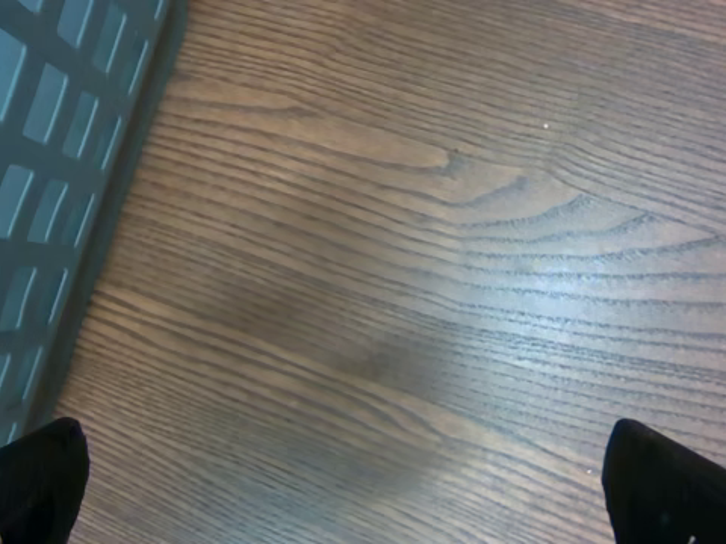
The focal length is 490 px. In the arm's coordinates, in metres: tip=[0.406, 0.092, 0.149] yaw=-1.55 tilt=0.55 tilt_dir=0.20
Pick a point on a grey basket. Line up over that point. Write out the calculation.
Grey basket: pixel (8, 88)
Spot straight below the gripper: (369, 364)
Error right in the picture ≈ -0.107 m
Error up in the picture ≈ 0.095 m
Picture right, in the arm's axes = (cos(yaw), sin(yaw)) = (cos(-1.55), sin(-1.55)) = (0.021, -1.000)
Picture up, in the arm's axes = (-sin(yaw), cos(yaw)) = (1.000, 0.021)
Move = error right · picture right + error up · picture up = -0.107 · (0.021, -1.000) + 0.095 · (1.000, 0.021) = (0.093, 0.109) m
Goal = tip + move = (0.406, 0.092) + (0.093, 0.109) = (0.499, 0.201) m
Distance to move = √(0.093² + 0.109²) = 0.143 m
Lined up before the move (within 0.02 m)? 0.143 ≥ 0.02, so no
